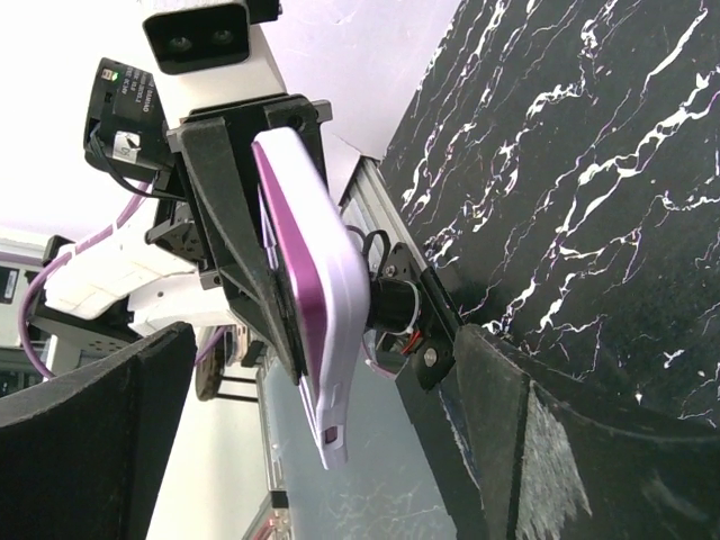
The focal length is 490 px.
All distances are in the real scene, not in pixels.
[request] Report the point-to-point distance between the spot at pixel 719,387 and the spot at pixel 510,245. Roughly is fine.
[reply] Around 21 centimetres
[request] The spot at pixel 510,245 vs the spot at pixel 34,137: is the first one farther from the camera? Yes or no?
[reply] No
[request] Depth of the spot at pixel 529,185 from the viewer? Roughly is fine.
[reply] Around 46 centimetres
